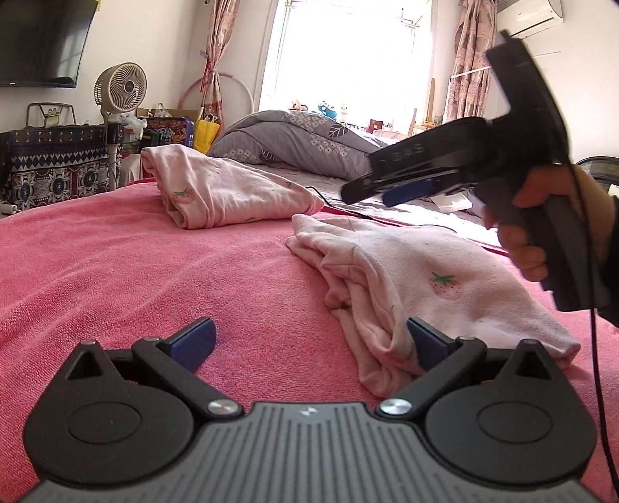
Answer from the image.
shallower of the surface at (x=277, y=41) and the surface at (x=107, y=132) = The surface at (x=107, y=132).
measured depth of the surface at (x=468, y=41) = 178.7 centimetres.
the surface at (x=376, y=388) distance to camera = 12.0 centimetres.
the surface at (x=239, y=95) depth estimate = 223.0 centimetres.
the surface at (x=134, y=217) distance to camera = 27.9 centimetres.
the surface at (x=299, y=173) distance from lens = 99.5 centimetres.
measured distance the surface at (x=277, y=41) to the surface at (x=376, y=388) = 319.3 centimetres.
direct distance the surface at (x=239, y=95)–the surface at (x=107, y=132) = 141.4 centimetres.
